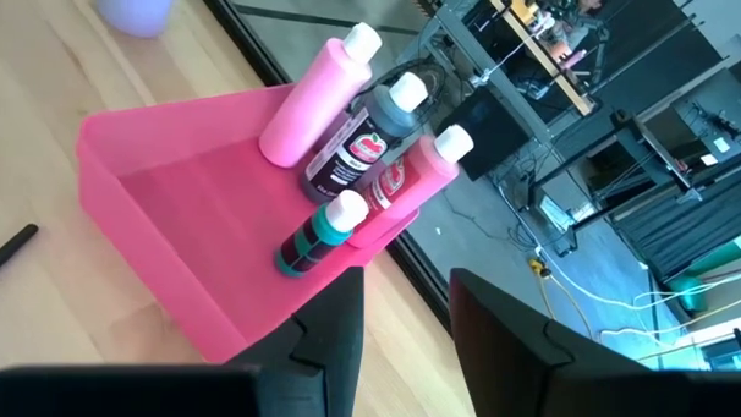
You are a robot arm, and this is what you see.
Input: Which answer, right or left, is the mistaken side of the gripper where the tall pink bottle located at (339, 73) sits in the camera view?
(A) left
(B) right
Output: B
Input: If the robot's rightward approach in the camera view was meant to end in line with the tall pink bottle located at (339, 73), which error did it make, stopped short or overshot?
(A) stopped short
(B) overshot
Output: B
